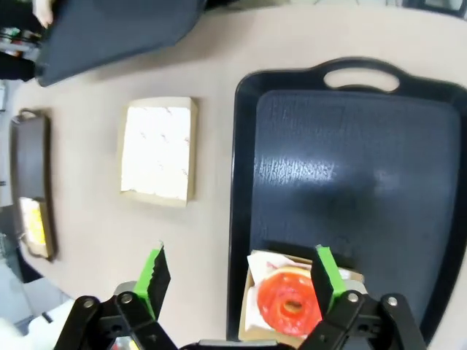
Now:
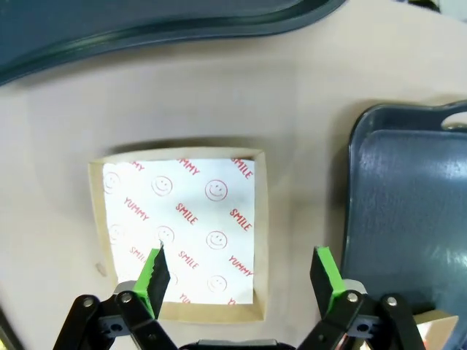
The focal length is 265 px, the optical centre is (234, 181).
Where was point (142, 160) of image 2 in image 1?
[148, 106]
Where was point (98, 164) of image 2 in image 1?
[126, 107]
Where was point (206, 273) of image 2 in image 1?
[169, 178]
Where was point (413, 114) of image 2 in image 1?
[289, 75]
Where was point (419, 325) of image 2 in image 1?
hidden
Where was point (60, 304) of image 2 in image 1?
[92, 202]
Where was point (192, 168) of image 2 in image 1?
[169, 112]
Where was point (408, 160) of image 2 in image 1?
[298, 112]
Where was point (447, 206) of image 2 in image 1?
[345, 156]
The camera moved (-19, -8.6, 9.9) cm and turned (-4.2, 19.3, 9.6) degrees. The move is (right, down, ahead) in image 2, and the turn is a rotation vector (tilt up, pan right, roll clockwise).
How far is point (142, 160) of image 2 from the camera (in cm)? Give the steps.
In image 1: (148, 106)
Lens distortion: too large to triangulate
Depth ~ 19.5 cm
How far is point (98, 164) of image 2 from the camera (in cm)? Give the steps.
In image 1: (126, 107)
Lens distortion: too large to triangulate
Depth ~ 18.2 cm
